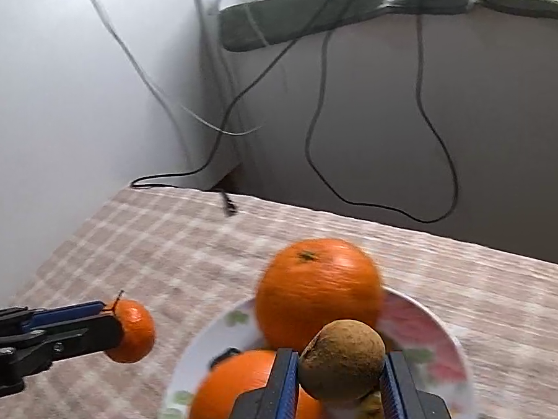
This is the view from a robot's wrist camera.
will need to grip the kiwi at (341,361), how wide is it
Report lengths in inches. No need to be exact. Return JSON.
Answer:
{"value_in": 1}
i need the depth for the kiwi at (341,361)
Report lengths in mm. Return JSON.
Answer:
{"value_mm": 108}
